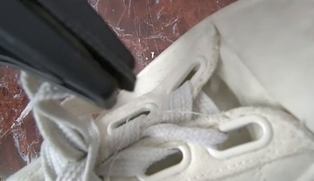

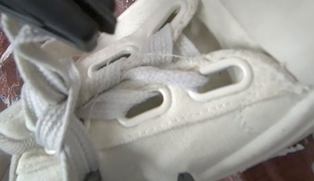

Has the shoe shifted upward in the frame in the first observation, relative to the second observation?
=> no
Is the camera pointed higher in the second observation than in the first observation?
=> no
